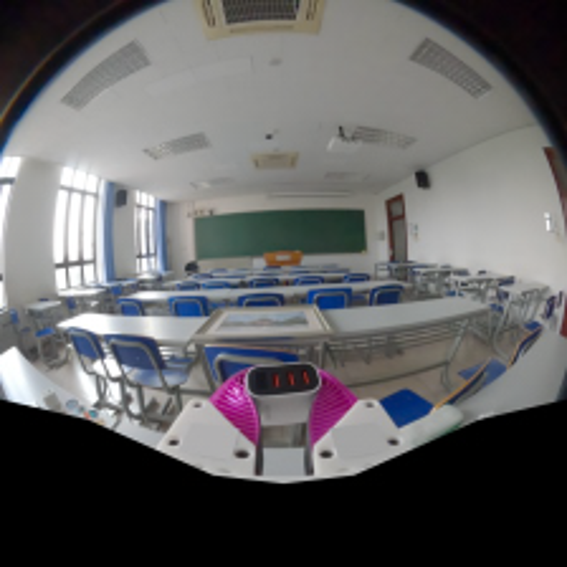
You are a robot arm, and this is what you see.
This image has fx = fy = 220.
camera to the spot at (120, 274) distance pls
About 4.33 m

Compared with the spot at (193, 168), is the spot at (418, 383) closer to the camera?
Yes

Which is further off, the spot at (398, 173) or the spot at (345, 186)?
The spot at (345, 186)

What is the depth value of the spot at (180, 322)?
About 1.19 m

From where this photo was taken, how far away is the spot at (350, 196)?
About 6.74 m

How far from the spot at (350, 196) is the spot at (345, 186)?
About 0.91 m

